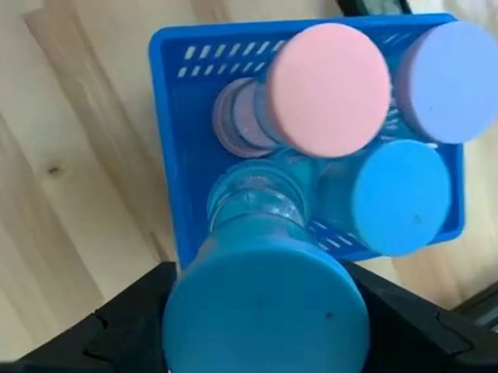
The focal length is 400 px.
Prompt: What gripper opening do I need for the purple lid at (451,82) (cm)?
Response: About 4.5 cm across.

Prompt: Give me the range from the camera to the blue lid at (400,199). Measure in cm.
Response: Approximately 14.2 cm.

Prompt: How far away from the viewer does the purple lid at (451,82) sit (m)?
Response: I'd say 0.142 m.

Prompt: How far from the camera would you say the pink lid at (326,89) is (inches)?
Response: It's roughly 5.1 in from the lens.

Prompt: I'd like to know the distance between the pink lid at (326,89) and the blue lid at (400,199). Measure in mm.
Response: Somewhere around 48 mm.

